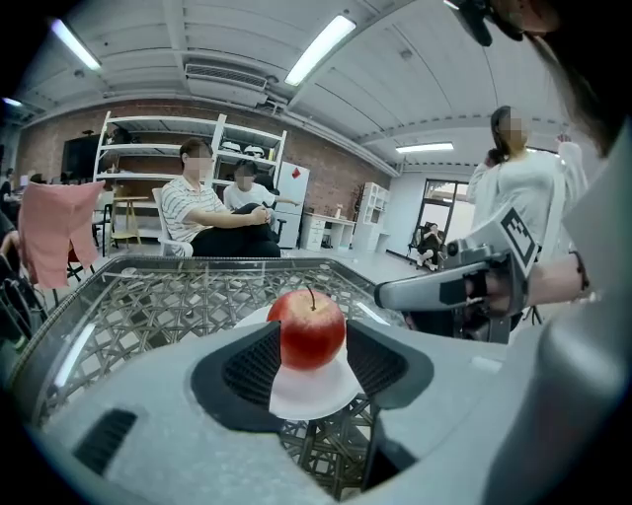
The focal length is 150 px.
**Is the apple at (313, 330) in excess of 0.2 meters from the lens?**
nope

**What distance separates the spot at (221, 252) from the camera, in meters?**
about 0.79 meters

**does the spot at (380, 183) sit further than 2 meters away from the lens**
yep

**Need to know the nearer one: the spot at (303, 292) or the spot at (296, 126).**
the spot at (303, 292)

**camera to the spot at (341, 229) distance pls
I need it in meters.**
about 3.44 meters

